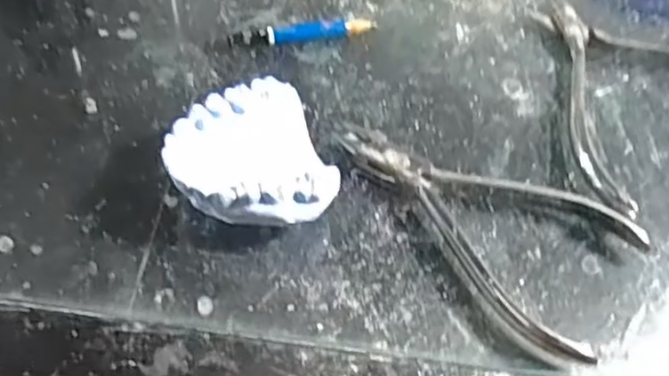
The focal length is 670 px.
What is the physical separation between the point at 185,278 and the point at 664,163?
0.664 feet

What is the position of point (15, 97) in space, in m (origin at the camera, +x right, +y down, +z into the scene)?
(-0.132, -0.038, 0.275)

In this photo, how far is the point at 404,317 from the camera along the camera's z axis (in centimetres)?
23.7

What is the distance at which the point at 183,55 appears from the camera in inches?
11.62

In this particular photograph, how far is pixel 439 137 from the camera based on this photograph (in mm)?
282

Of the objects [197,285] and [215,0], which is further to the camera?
[215,0]

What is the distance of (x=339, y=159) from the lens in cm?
27.0

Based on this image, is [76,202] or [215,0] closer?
[76,202]

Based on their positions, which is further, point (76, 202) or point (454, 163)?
point (454, 163)

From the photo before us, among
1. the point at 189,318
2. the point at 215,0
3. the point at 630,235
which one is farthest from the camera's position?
the point at 215,0

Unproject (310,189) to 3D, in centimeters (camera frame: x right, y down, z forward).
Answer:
(-0.9, 0.1, 23.2)

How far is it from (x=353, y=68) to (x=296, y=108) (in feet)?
0.166

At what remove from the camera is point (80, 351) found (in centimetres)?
21.9

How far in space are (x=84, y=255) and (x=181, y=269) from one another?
1.38 inches

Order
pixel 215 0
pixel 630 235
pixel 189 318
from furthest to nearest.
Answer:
pixel 215 0 > pixel 630 235 > pixel 189 318

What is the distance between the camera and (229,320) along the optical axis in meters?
0.230

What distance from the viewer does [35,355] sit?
21.6cm

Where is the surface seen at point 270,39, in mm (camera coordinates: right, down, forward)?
(-29, -66, 298)

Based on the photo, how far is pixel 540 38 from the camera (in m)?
0.321

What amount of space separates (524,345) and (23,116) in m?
0.213

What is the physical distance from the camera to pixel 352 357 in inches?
8.92

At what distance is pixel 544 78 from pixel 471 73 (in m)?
0.034

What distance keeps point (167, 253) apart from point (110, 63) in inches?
3.95
